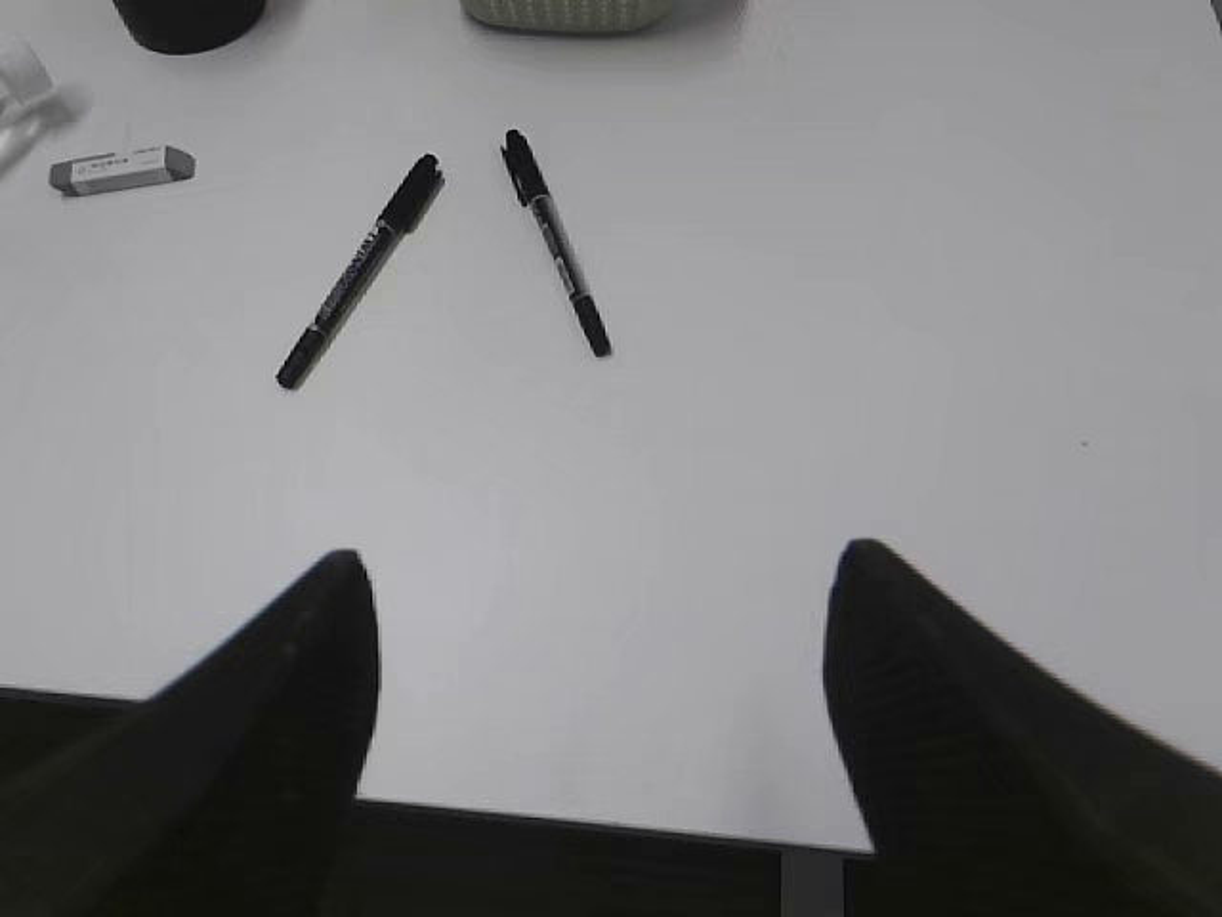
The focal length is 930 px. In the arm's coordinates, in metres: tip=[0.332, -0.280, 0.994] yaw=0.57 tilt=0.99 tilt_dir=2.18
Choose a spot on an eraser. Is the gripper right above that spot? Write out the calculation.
Eraser: at (125, 170)
Going straight down, the gripper lands at: (641, 852)
Error right in the picture ~ -0.233 m
Error up in the picture ~ 0.300 m
Picture right, in the arm's axes = (cos(yaw), sin(yaw)) = (cos(0.57), sin(0.57)) = (0.842, 0.540)
Picture up, in the arm's axes = (-sin(yaw), cos(yaw)) = (-0.540, 0.842)
Move = error right * picture right + error up * picture up = -0.233 * (0.842, 0.540) + 0.300 * (-0.540, 0.842) = (-0.358, 0.127) m
Target = tip + move = (0.332, -0.280) + (-0.358, 0.127) = (-0.026, -0.153) m
Length of the move = sqrt((-0.358)**2 + 0.127**2) = 0.380 m
Lined up (within 0.02 m)? 0.380 >= 0.02, so no
